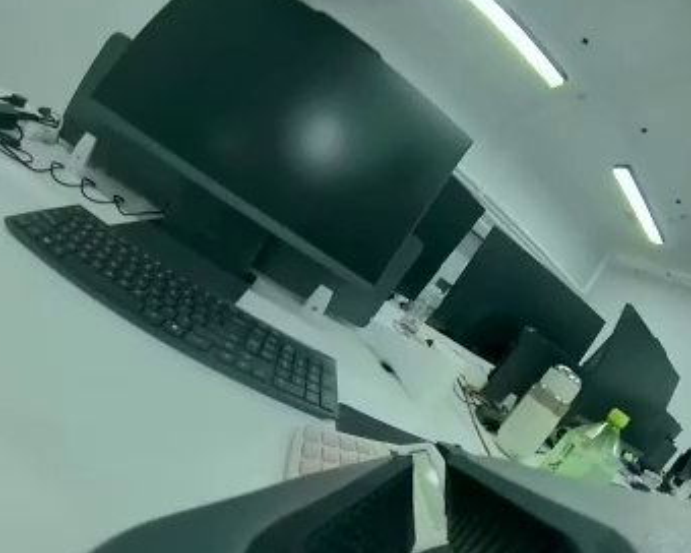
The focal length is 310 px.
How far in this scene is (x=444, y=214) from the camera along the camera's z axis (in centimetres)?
78.3

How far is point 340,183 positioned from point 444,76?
125.05 inches

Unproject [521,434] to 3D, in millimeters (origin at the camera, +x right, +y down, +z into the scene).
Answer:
(318, 298, 464)

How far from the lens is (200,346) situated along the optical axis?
11.56 inches

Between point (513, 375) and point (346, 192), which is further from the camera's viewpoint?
point (513, 375)

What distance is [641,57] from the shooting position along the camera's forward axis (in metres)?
1.38

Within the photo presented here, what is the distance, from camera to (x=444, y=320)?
90.3 cm

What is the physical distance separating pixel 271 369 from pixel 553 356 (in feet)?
2.60

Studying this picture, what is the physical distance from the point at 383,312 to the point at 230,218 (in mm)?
626

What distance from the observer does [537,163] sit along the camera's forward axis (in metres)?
2.93

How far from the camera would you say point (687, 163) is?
1.61m

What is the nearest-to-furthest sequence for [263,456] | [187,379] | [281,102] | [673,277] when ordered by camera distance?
1. [263,456]
2. [187,379]
3. [281,102]
4. [673,277]

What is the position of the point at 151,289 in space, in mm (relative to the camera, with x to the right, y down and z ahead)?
(-211, 11, 323)

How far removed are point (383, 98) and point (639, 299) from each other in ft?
12.88

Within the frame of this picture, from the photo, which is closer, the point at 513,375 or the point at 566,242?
the point at 513,375

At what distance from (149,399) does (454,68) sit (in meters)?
3.61

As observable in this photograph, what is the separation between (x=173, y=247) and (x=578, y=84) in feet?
10.62

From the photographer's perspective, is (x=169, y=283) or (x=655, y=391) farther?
(x=655, y=391)

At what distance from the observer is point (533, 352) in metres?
0.72

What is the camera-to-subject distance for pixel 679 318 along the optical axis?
6.582 ft

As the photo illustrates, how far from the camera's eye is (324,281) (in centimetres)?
63.2

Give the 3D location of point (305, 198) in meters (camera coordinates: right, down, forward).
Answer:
(-0.058, -0.111, 0.443)

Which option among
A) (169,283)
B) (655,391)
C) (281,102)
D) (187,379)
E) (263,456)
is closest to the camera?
(263,456)
